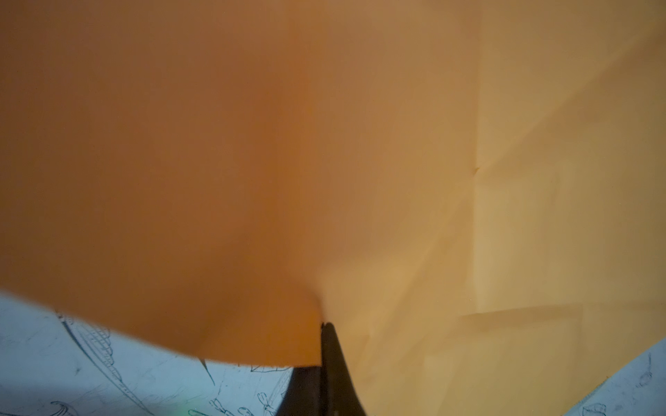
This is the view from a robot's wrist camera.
Q: Relative to the camera, is the point at (540, 168) nearer than the point at (468, 300)? Answer yes or no.
A: yes
Q: Relative to the camera, is the point at (565, 279) nearer than the point at (448, 257)? Answer yes or no.
A: no
Q: Looking at this photo, is the point at (492, 353) farther from the camera than the point at (437, 277)? Answer yes or no.
A: yes
Q: What's the camera's distance to the point at (101, 356)?
A: 0.139 m
